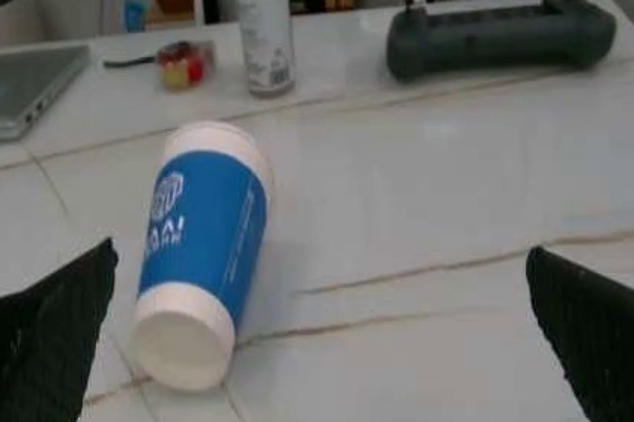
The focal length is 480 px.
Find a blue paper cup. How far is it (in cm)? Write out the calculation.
Location: (215, 180)
Opposite edges: (146, 245), (255, 267)
Apparent span = √((255 − 146)² + (267 − 245)²) = 111 px
Physical span ≈ 6.2 cm
Distance from the camera = focal length × physical span / apparent span = 480 × 6.2 / 111 = 26.8 cm
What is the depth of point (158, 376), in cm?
27.9
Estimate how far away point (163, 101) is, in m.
0.57
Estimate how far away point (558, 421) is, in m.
0.25
